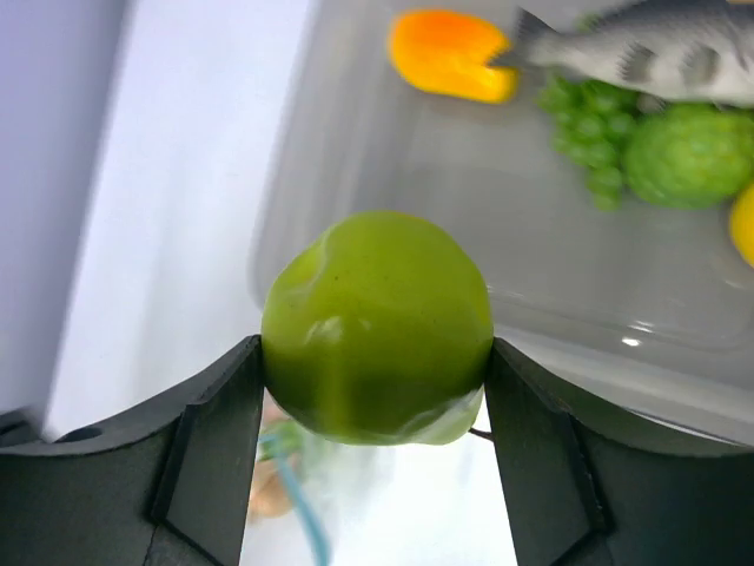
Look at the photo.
**Question:** distance camera the green pear at (378, 318)
[A] 227 mm
[B] 161 mm
[C] 114 mm
**Answer:** C

**Question:** How wide is the green pear at (378, 318), so I know how far to open the claw?
[A] 66 mm
[B] 130 mm
[C] 33 mm
**Answer:** A

